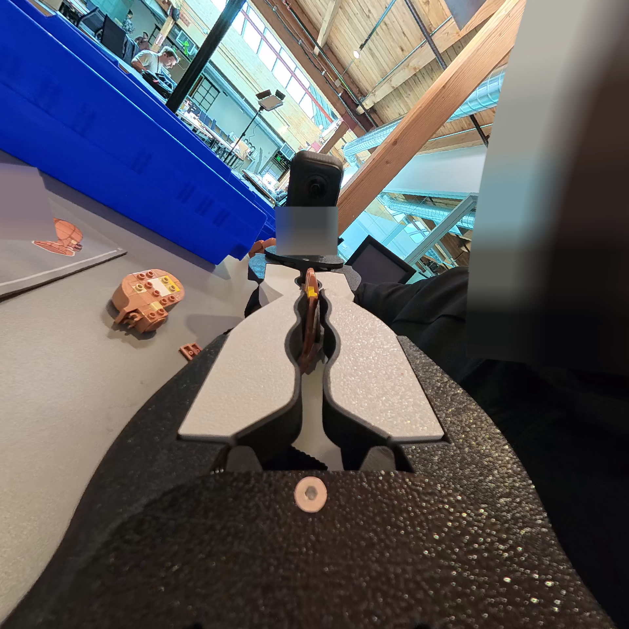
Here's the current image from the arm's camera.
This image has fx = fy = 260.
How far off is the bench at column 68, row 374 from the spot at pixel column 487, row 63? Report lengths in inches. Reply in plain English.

The vector from the spot at pixel column 487, row 63 to the bench at column 68, row 374 has a length of 90.4 in.

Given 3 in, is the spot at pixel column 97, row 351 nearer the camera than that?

Nope.

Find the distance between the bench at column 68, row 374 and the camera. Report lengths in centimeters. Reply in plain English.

In this image, the depth of the bench at column 68, row 374 is roughly 13.4 cm.

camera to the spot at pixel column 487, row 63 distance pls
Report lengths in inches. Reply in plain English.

From the lens, the spot at pixel column 487, row 63 is about 59.4 in away.

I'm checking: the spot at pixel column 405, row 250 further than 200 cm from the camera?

Yep.

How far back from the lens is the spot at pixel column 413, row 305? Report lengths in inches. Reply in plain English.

The depth of the spot at pixel column 413, row 305 is 15.6 in.

